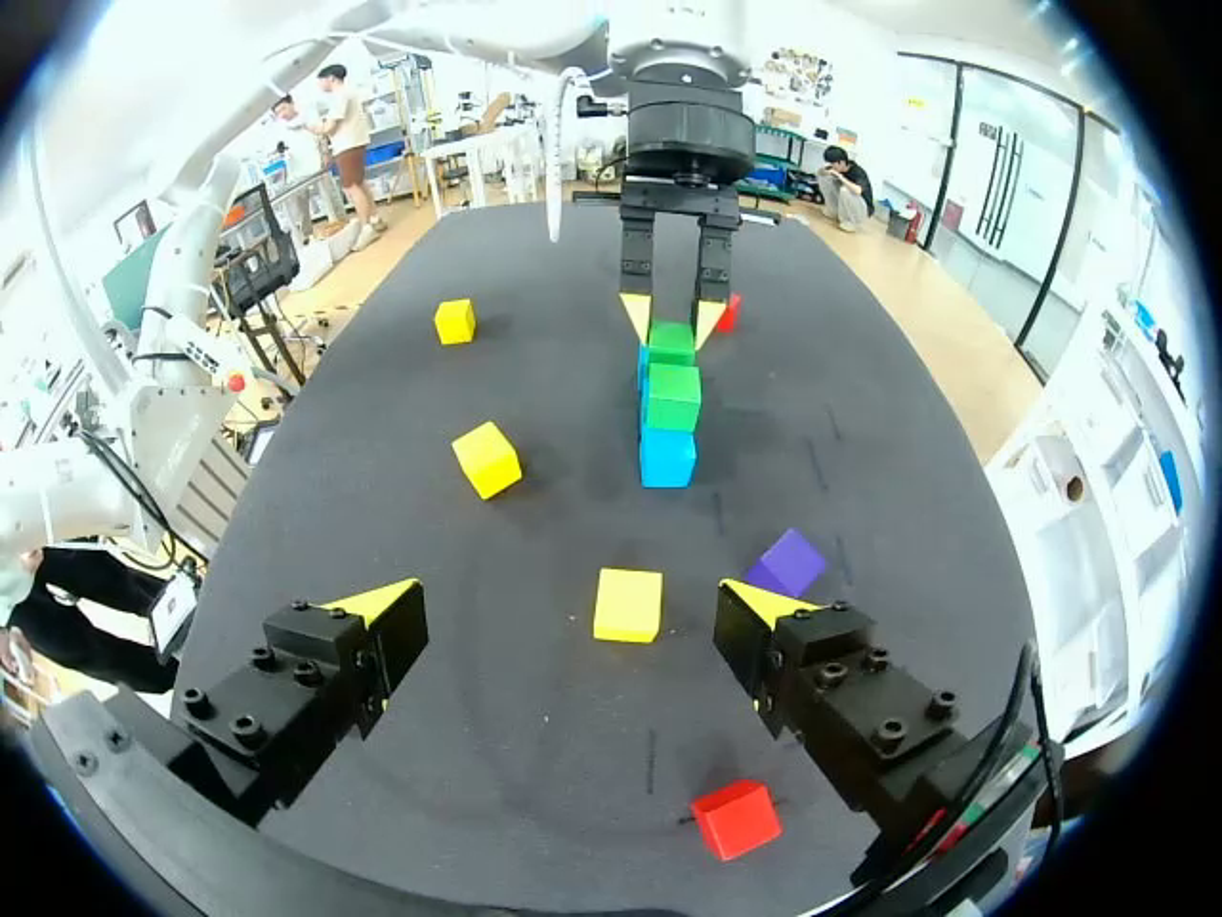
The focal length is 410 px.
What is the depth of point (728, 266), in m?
0.233
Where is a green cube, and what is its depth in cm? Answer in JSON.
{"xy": [673, 396], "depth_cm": 22.3}
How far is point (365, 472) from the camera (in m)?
0.269
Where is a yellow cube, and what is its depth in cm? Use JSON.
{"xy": [485, 453], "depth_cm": 23.7}
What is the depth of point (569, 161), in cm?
317.7
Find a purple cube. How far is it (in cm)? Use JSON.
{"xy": [791, 564], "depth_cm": 18.4}
